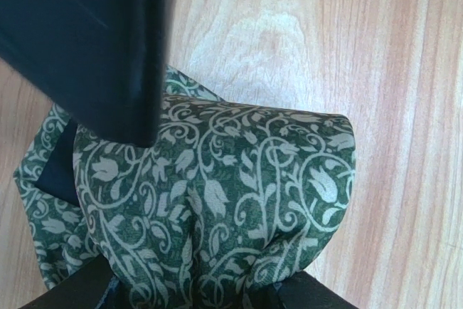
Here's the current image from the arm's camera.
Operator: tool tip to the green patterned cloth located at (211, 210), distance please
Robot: 2 inches, roughly.
